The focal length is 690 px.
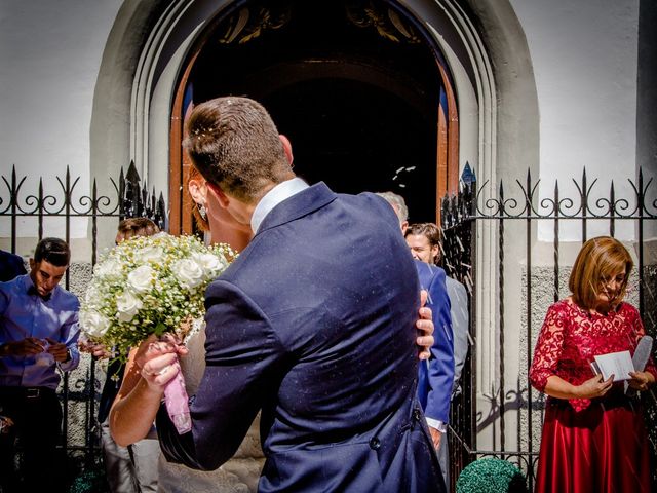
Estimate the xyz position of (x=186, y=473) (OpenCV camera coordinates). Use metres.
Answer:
(-0.45, 0.72, 2.17)

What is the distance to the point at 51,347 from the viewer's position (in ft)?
15.8

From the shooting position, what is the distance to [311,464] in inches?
62.7

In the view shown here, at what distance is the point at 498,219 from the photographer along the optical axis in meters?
5.81

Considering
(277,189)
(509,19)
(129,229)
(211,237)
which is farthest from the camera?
(509,19)

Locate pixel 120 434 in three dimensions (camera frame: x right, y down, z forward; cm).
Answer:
(-56, 51, 186)

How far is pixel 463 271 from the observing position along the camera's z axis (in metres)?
5.86

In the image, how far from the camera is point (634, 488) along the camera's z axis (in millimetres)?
3977

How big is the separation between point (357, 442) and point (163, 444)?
475mm

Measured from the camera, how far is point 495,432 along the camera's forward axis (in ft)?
19.0

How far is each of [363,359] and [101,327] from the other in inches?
29.4

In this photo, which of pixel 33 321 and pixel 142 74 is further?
pixel 142 74

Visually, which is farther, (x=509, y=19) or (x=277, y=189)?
(x=509, y=19)

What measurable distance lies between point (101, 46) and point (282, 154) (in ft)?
16.6

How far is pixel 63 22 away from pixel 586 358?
517cm

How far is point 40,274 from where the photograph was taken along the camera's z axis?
500 centimetres

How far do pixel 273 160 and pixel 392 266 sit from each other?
1.30 feet

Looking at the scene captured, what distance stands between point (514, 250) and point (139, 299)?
459cm

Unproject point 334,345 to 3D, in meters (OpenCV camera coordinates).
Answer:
(0.01, 0.23, 1.58)

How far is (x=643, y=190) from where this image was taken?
233 inches

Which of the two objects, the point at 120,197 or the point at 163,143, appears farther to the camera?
the point at 163,143

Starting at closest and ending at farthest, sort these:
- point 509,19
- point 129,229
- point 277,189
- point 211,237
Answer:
1. point 277,189
2. point 211,237
3. point 129,229
4. point 509,19

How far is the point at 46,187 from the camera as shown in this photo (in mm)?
6094
